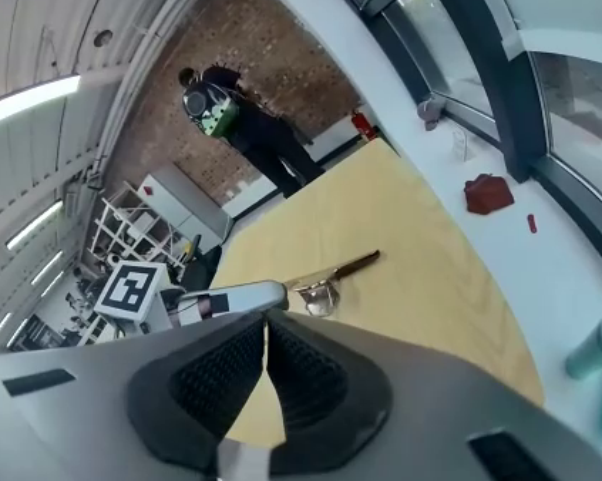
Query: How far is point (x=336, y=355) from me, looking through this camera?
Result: 7.1 centimetres
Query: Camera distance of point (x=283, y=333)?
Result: 9.5 centimetres
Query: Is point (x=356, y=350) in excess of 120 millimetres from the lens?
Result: no
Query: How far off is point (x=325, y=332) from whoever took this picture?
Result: 8.9 centimetres
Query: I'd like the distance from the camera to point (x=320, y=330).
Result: 9.1 centimetres
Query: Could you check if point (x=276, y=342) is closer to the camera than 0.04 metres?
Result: no
